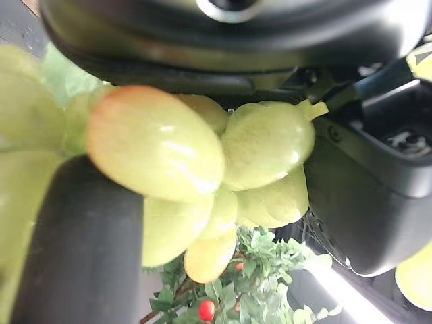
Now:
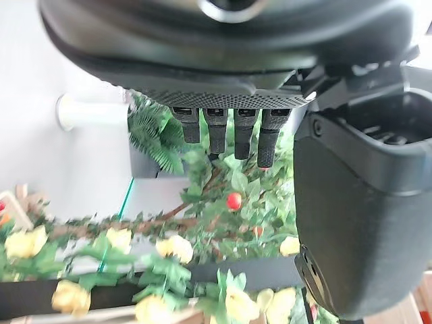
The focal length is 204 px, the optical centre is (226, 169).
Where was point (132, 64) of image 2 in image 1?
on the gripper
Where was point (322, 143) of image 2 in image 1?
on the gripper
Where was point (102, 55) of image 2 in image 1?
on the gripper
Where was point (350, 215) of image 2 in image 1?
on the gripper
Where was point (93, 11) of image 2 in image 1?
on the gripper
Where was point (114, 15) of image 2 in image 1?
on the gripper
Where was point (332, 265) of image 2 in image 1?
on the gripper
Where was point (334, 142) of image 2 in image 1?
on the gripper
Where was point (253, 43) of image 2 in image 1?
on the gripper
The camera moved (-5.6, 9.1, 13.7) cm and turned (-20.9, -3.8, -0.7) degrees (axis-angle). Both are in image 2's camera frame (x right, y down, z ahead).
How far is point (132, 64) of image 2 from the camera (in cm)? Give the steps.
Match in image 1: it moves with the camera, so can't triangulate
Depth ≈ 5.0 cm
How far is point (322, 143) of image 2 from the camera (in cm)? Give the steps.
Match in image 1: it moves with the camera, so can't triangulate
Depth ≈ 6.7 cm
